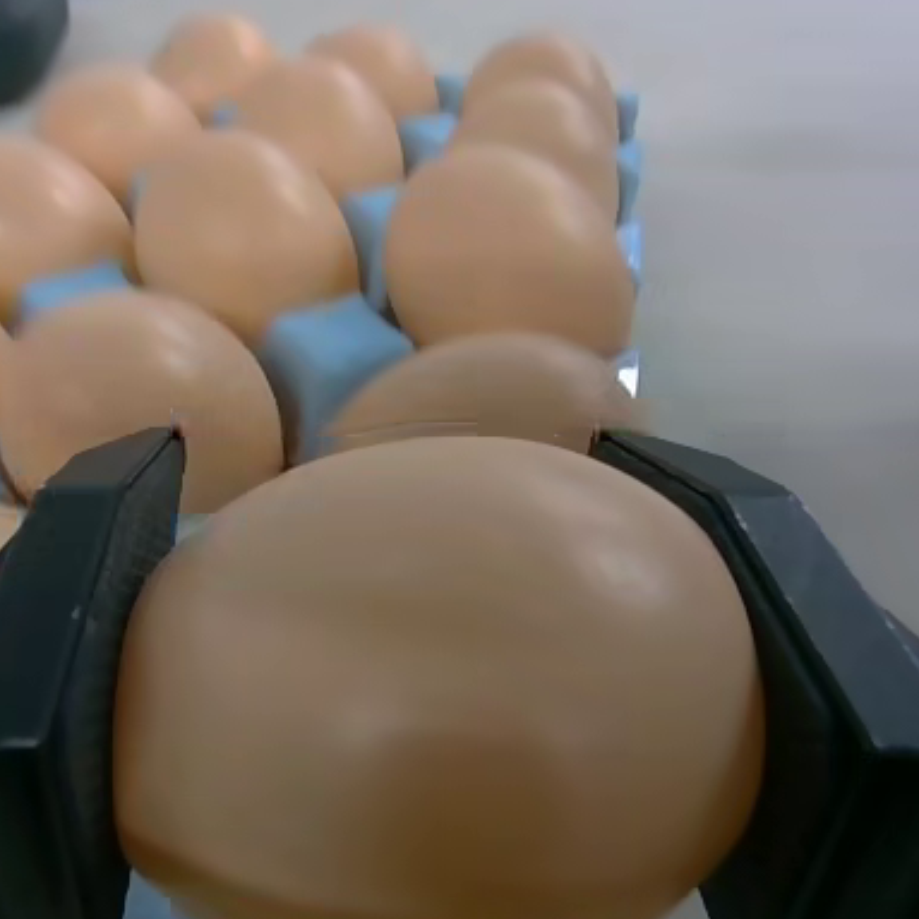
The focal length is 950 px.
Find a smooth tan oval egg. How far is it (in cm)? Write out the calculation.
Pixel: (437, 697)
Edge pixels: (116, 705), (761, 705)
Apparent size = 761 - 116 = 645 px
Real size: about 4.5 cm
Depth = focal length * real size / apparent size = 950 * 4.5 / 645 = 6.6 cm
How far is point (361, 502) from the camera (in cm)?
7.2
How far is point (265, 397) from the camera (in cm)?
15.8
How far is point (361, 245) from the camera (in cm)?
18.9
